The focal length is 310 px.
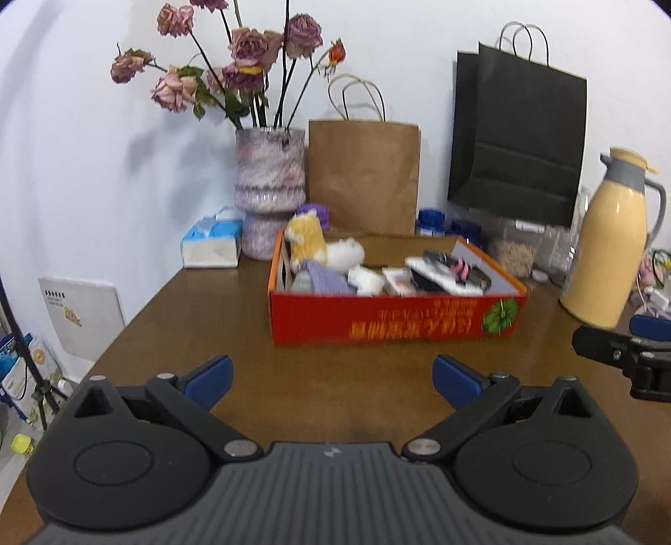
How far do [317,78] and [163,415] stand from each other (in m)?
0.617

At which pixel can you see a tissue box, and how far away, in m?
(211, 243), 0.506 m

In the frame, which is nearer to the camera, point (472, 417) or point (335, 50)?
point (472, 417)

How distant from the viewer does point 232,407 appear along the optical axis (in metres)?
0.258

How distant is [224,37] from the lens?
47.1cm

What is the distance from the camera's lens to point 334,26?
18.28 inches

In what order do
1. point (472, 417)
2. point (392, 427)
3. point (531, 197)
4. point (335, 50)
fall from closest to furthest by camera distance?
point (472, 417), point (392, 427), point (335, 50), point (531, 197)

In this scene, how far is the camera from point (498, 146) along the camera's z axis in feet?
1.507

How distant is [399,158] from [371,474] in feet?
1.773

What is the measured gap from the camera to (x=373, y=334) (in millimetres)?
347

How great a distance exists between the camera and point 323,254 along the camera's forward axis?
47.5 cm

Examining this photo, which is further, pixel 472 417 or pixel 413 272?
pixel 413 272

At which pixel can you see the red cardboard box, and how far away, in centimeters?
(394, 318), 33.8 centimeters

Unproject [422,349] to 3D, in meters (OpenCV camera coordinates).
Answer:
(0.106, 0.082, 0.354)

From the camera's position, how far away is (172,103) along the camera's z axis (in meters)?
0.352

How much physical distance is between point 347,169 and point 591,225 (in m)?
0.448

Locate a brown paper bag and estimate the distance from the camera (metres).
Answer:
(362, 176), 0.532 metres

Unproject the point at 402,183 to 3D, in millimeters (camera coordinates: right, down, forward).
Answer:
(125, -173, 534)

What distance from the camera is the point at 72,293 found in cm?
74.1

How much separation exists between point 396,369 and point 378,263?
26.3 cm
